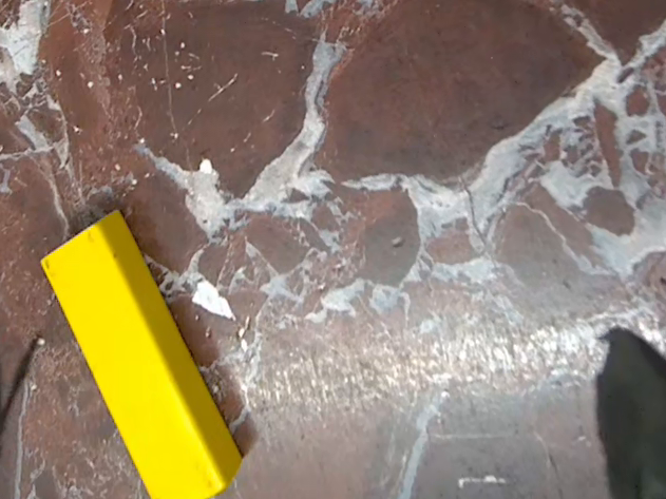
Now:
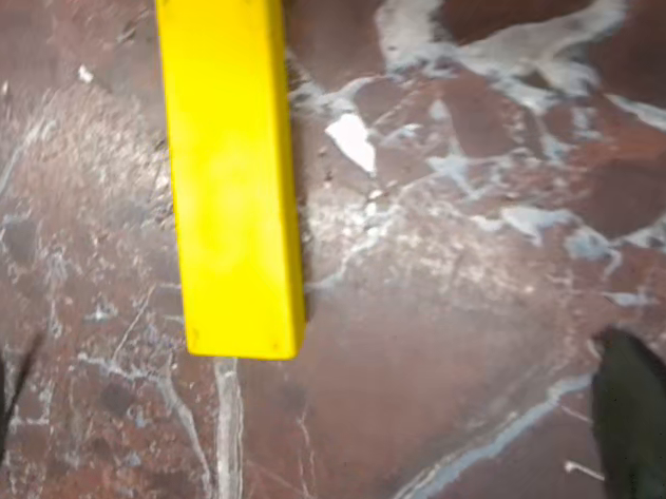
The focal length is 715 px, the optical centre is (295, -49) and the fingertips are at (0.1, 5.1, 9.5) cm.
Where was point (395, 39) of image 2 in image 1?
[204, 214]
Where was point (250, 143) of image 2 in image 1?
[133, 337]
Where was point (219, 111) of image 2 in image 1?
[107, 324]
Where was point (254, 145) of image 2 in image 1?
[136, 337]
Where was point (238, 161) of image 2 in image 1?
[133, 354]
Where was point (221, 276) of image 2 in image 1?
[155, 445]
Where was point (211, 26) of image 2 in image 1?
[84, 267]
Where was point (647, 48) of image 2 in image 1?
[348, 138]
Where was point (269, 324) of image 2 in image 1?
[199, 466]
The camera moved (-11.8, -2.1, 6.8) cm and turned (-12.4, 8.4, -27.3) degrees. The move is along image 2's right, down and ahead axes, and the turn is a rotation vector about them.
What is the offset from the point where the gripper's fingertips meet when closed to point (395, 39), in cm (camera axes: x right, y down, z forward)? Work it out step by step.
In image 1: (204, 214)
Lens distortion: small
Without the rotation = (204, 214) rotated by (12.4, -8.4, 27.3) degrees = (29, -33)
Shift in x = 29 - 395 = -366 px
Pixels from centre = 29 - 295 = -266 px
Depth = (focal length * move right - pixels from centre * move ahead) / shift = (715 * (-11.8) - (-266) * 6.8) / (-366) = (-8437 - (-1808.8)) / (-366) = -6628.2 / (-366) = 18.1 cm
Right of the camera = (x - centre x) * depth / focal length = (395 - 295) * 18.1 / 715 = 2.5 cm
Down from the camera = (y - centre y) * depth / focal length = (39 - (-49)) * 18.1 / 715 = 2.2 cm
From the fingertips = (right, down, depth) - fingertips = (2.5, 2.2, 18.1) - (0.1, 5.1, 9.5) = (2.4, -2.9, 8.6) cm
If I closed now, would that point be between the fingertips? no
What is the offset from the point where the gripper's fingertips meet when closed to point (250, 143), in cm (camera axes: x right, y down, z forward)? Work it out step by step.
In image 1: (133, 337)
Lens distortion: small
Without the rotation = (133, 337) rotated by (12.4, -8.4, 27.3) degrees = (-86, 41)
Shift in x = -86 - 250 = -336 px
Pixels from centre = -86 - 295 = -381 px
Depth = (focal length * move right - pixels from centre * move ahead) / shift = (715 * (-11.8) - (-381) * 6.8) / (-336) = (-8437 - (-2590.8)) / (-336) = -5846.2 / (-336) = 17.4 cm
Right of the camera ~ -1.1 cm
Down from the camera ~ 4.4 cm
From the fingertips = (right, down, depth) - fingertips = (-1.1, 4.4, 17.4) - (0.1, 5.1, 9.5) = (-1.2, -0.7, 7.9) cm
If I closed now, would that point be between the fingertips? no
